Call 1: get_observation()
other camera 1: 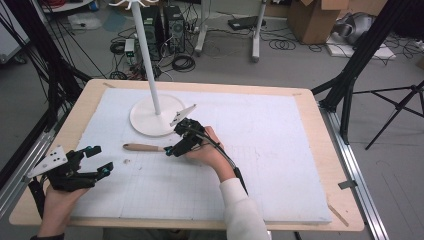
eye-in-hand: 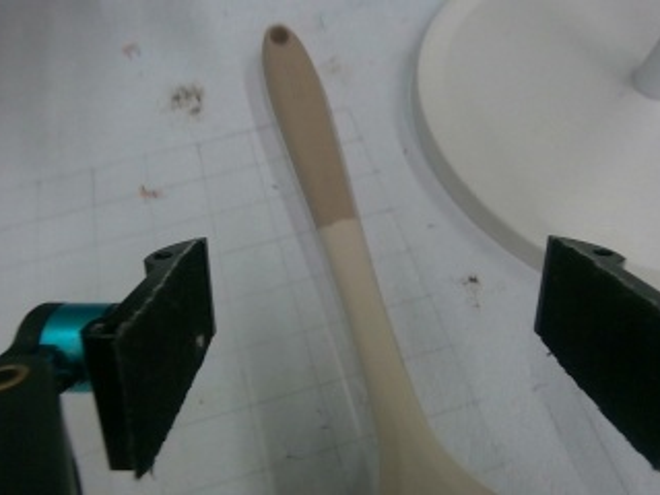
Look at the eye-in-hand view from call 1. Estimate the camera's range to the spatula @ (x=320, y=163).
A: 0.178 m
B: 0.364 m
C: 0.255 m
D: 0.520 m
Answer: A
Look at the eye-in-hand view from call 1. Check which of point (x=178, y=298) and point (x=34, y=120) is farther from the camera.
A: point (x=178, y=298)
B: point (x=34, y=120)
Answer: B
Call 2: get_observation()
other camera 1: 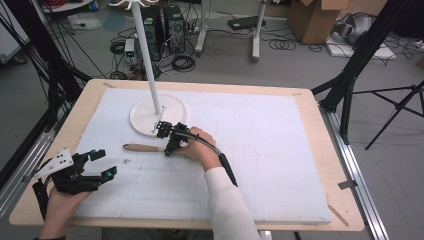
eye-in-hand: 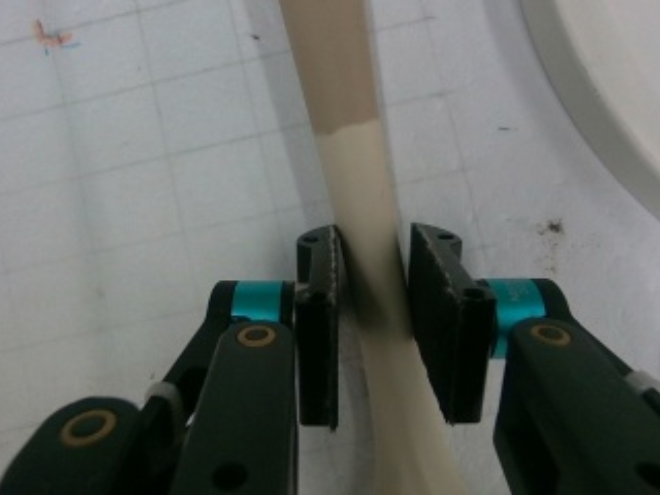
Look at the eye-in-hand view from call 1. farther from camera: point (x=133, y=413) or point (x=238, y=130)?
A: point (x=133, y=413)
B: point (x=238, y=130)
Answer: B
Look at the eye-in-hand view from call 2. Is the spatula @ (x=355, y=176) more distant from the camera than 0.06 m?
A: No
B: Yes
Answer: B
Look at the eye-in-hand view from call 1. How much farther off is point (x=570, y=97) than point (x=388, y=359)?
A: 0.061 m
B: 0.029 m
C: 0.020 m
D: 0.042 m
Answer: D
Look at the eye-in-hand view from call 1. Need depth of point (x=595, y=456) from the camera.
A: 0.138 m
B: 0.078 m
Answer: A
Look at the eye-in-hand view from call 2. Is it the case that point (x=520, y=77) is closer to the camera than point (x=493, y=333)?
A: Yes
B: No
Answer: B
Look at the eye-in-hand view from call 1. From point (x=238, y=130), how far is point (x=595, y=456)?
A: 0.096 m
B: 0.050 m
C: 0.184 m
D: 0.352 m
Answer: C
